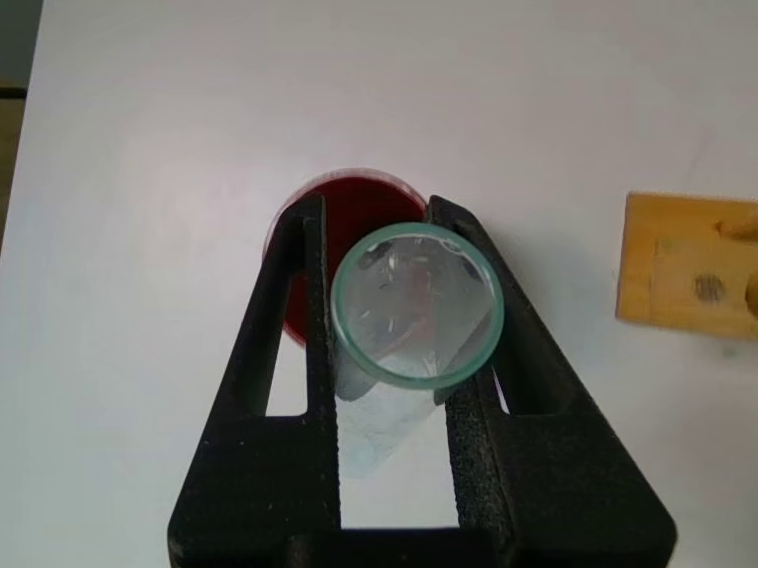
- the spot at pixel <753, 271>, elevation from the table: 3.6 in
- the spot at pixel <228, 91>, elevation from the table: 0.0 in
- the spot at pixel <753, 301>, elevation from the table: 3.4 in
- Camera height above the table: 14.1 in
